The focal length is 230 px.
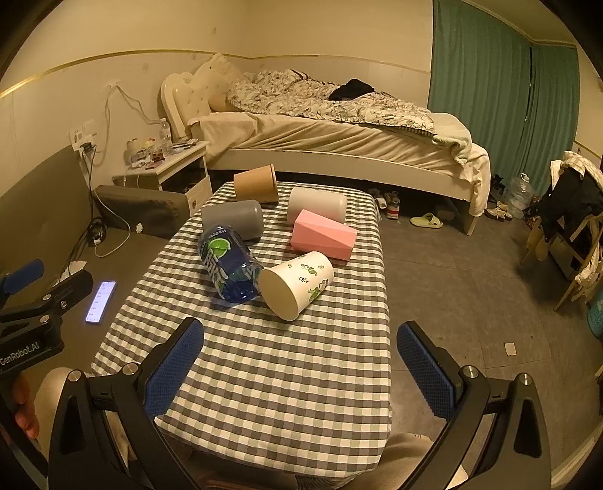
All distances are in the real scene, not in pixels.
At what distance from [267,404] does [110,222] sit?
3.485 feet

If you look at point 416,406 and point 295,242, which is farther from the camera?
point 416,406

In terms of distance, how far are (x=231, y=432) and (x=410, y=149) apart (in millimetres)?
1396

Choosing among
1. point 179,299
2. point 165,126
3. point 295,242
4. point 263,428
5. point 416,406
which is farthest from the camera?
point 165,126

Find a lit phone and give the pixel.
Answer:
(101, 302)

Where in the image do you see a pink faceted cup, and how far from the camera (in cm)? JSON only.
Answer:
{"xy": [324, 236], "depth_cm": 35.1}

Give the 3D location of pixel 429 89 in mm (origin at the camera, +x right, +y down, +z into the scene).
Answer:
(1475, -1891, 1876)

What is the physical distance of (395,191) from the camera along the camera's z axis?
1.508 m

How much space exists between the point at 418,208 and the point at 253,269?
1.579 metres

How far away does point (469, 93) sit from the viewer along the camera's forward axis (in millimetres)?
1724

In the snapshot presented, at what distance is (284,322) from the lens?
292mm

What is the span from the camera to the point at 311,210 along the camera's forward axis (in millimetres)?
402

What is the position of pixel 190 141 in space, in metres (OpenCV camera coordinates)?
(-0.651, -0.660, 1.139)

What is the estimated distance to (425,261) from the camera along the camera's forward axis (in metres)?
1.134

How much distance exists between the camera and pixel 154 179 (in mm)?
892

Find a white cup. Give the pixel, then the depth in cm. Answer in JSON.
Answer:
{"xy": [317, 205], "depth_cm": 40.0}

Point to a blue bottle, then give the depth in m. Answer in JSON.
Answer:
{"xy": [228, 264], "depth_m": 0.280}

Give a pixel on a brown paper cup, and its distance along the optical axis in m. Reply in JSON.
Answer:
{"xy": [256, 185], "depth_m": 0.461}

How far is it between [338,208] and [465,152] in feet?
3.869

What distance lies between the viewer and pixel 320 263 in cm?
29.9

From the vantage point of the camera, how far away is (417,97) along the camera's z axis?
197.9 cm

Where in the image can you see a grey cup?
[234, 222]

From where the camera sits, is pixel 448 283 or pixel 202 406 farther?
pixel 448 283
